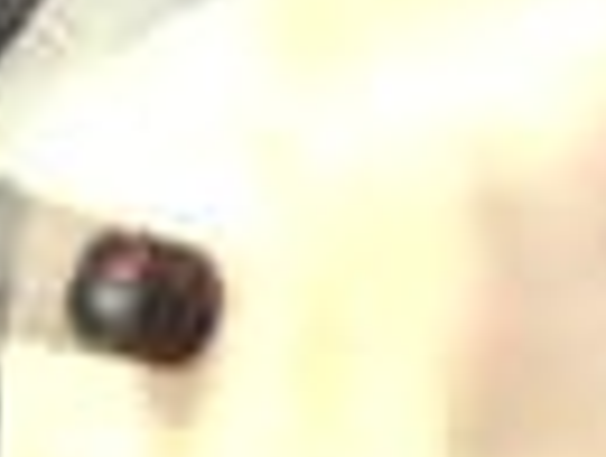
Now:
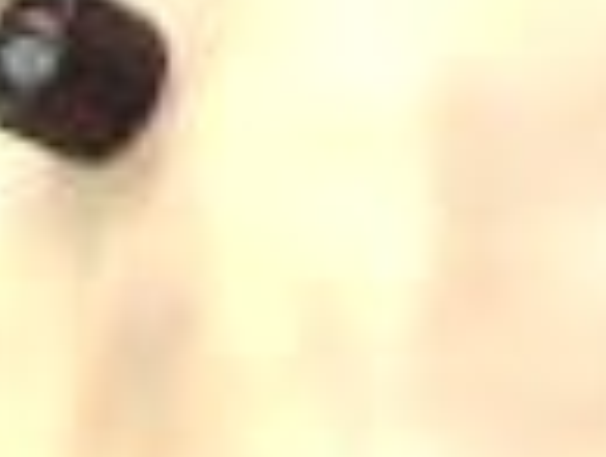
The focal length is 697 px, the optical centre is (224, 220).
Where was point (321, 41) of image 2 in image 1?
[333, 256]
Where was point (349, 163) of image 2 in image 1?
[367, 349]
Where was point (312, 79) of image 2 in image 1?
[330, 286]
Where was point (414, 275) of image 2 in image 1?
[424, 428]
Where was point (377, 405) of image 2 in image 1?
out of view
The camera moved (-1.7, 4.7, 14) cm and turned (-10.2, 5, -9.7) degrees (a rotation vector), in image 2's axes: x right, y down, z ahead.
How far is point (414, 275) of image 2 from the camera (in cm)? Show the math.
Same point in image 1: (424, 428)
Lens distortion: too large to triangulate
Depth ≈ 32.7 cm
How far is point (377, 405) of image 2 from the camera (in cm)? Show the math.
Same point in image 1: out of view, so can't triangulate
Depth ≈ 32.1 cm
